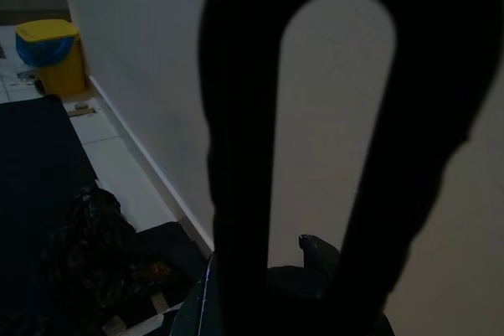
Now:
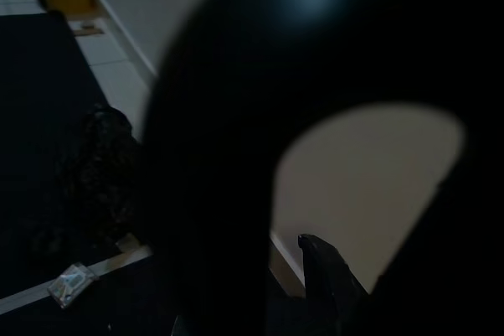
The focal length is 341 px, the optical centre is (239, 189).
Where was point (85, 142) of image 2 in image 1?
[73, 225]
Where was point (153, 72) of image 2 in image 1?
[141, 149]
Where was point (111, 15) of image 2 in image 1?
[102, 95]
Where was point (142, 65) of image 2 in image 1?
[131, 140]
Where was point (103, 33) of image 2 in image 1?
[95, 112]
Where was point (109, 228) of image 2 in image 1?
[94, 313]
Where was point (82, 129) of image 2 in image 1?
[70, 213]
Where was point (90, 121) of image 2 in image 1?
[78, 205]
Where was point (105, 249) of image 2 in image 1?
[91, 335]
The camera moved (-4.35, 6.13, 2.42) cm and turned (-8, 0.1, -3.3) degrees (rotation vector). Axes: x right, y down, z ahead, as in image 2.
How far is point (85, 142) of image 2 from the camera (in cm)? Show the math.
In image 1: (73, 225)
Lens distortion: small
Without the rotation = (73, 225) rotated by (8, -0.1, 3.3) degrees = (72, 168)
Shift in y = 168 − 142 = 26 px
Pixels from centre = 168 − 189 = -21 px
Depth = (focal length × move down − pixels from centre × move ahead) ÷ shift = (341 × 6.13 − (-21) × 2.42) ÷ 26 = (2090.33 − (-50.82)) ÷ 26 = 2141.15 ÷ 26 = 82.4 cm
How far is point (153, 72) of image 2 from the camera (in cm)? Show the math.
In image 1: (141, 149)
Lens distortion: small
Without the rotation = (141, 149) rotated by (8, -0.1, 3.3) degrees = (142, 94)
Shift in y = 94 − 72 = 22 px
Pixels from centre = 94 − 189 = -95 px
Depth = (focal length × move down − pixels from centre × move ahead) ÷ shift = (341 × 6.13 − (-95) × 2.42) ÷ 22 = (2090.33 − (-229.9)) ÷ 22 = 2320.23 ÷ 22 = 105.5 cm
